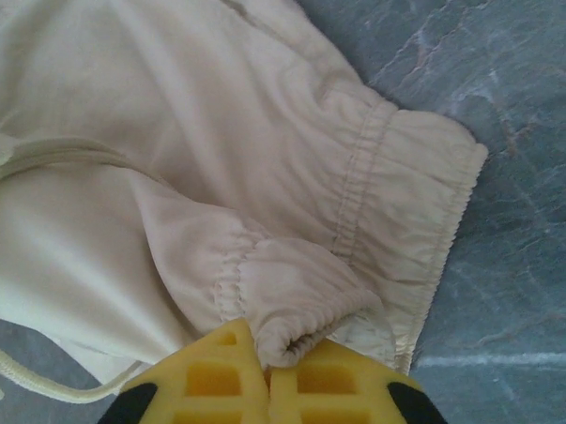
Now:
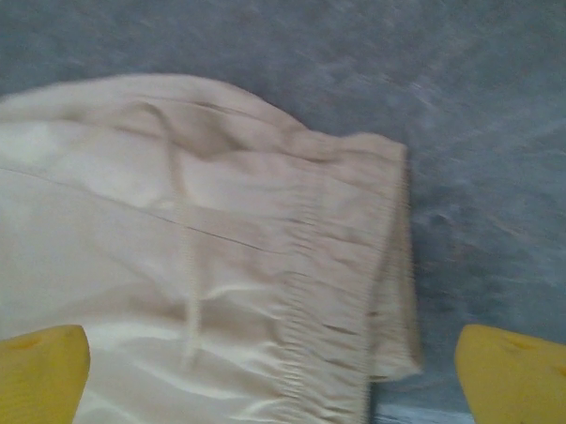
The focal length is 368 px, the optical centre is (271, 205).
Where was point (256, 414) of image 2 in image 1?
hidden
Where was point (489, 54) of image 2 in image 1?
out of view
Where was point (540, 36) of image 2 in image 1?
out of view
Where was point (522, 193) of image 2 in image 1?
out of view
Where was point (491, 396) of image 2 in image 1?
on the gripper
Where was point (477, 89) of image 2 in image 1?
out of view
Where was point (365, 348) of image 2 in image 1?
moved
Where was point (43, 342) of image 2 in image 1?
on the gripper
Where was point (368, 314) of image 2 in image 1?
moved
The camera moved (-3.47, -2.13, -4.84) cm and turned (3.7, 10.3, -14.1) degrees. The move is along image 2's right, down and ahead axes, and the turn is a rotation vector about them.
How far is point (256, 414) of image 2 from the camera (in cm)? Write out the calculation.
In image 1: hidden, so can't triangulate
Estimated depth ≈ 21.0 cm
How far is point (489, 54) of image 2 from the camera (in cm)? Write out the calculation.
In image 1: out of view, so can't triangulate
Estimated depth ≈ 19.2 cm
